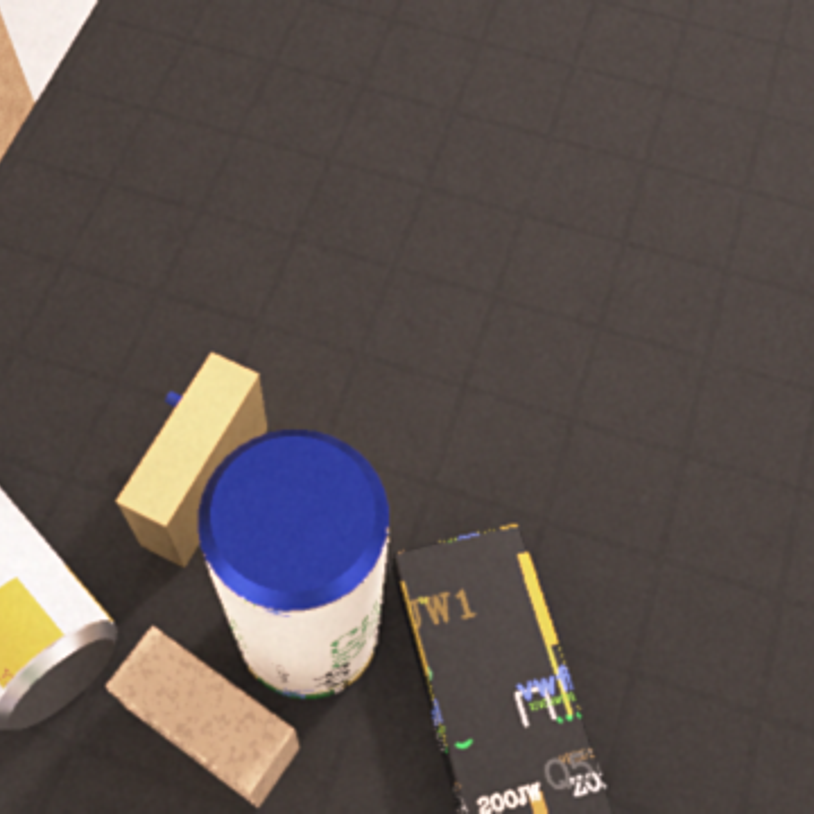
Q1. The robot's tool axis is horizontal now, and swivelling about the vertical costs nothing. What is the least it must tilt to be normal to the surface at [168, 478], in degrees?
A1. approx. 90 deg

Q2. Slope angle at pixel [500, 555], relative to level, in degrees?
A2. approx. 0 deg

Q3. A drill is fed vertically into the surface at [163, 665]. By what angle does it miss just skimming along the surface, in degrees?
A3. approx. 90 deg

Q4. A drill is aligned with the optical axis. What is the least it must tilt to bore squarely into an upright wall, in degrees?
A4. approx. 64 deg

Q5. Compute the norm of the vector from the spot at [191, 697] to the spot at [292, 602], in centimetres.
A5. approx. 9.7 cm

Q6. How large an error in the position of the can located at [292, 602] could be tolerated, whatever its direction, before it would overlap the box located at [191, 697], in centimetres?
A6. approx. 1.1 cm

